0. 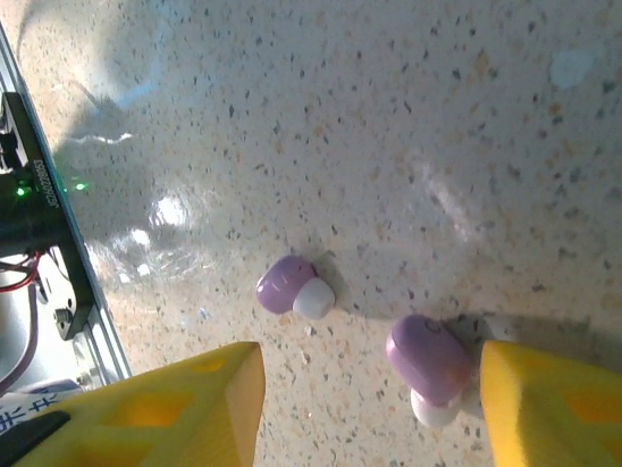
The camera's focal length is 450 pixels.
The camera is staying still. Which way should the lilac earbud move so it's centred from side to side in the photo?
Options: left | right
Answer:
left
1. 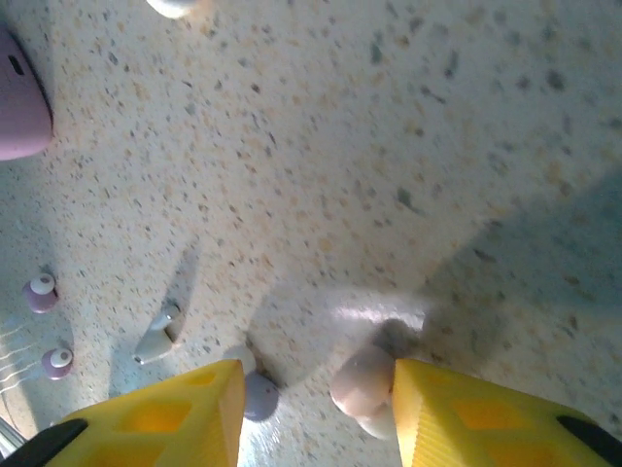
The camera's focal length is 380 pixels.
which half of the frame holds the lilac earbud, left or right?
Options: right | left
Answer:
left
